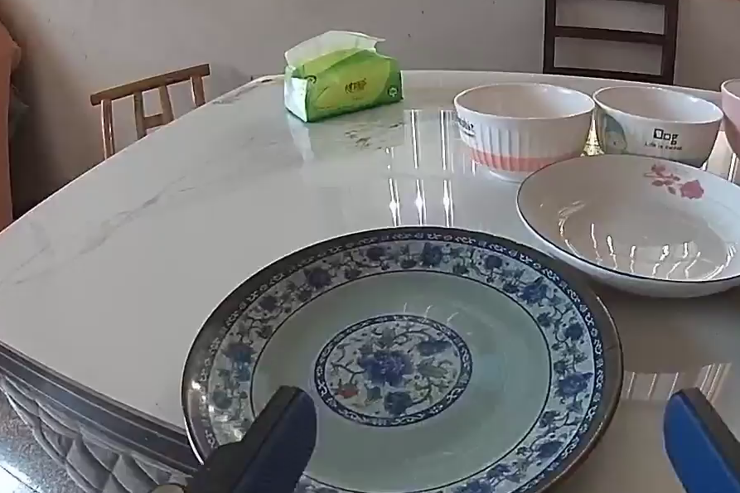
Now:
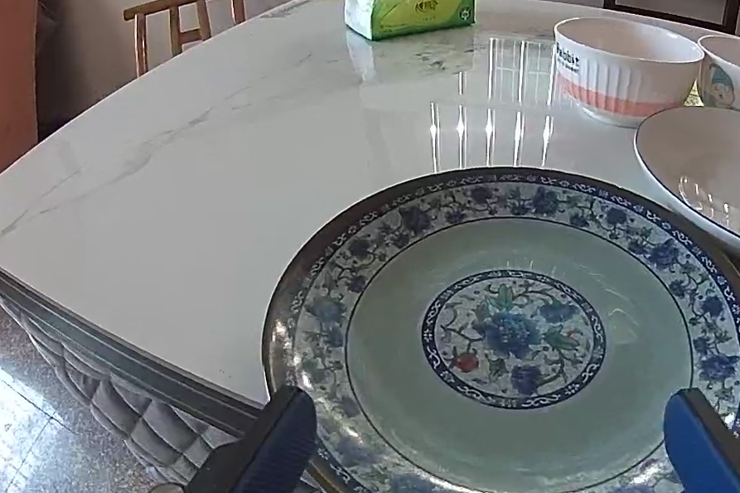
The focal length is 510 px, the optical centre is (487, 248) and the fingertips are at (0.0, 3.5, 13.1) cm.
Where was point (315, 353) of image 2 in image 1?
[226, 385]
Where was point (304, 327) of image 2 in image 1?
[218, 366]
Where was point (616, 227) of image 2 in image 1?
[493, 271]
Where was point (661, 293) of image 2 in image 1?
[529, 325]
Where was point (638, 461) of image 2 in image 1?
[487, 465]
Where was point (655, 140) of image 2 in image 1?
[541, 191]
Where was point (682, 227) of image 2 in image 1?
[552, 265]
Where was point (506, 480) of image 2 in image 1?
[369, 482]
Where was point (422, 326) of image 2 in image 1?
[315, 364]
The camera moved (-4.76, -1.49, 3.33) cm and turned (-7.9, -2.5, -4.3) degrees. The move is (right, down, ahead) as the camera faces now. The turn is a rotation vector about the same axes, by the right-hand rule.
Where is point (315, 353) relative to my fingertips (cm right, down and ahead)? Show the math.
Match in image 1: (226, 385)
Lens distortion: too large to triangulate
Estimated depth ≈ 18.2 cm
Right of the camera ≈ -6.5 cm
Down from the camera ≈ 3.9 cm
Offset = (right, down, depth) − fingertips = (-6.5, 3.9, 18.2) − (0.0, 3.5, 13.1) = (-6.5, 0.4, 5.1) cm
Is that point where the fingertips would close? no
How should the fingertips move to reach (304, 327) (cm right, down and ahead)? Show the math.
Match in image 1: (218, 366)
Lens distortion: too large to triangulate
Estimated depth ≈ 18.7 cm
Right of the camera ≈ -7.1 cm
Down from the camera ≈ 3.0 cm
Offset = (right, down, depth) − fingertips = (-7.1, 3.0, 18.7) − (0.0, 3.5, 13.1) = (-7.1, -0.5, 5.6) cm
Is that point where the fingertips would close? no
